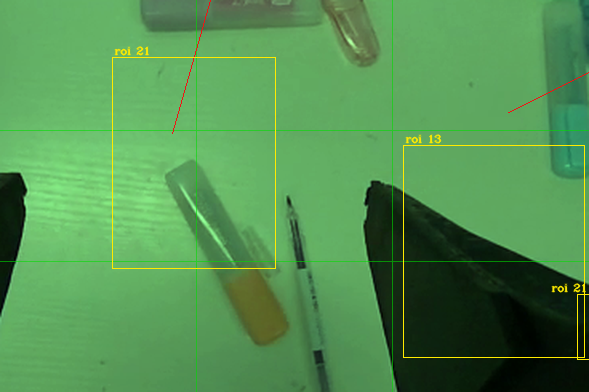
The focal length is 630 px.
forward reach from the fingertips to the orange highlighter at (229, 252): 9.8 centimeters.
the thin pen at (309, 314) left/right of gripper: Right.
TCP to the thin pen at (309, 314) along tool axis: 7.0 centimeters.
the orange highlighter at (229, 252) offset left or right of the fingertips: Right by 1.3 centimeters.
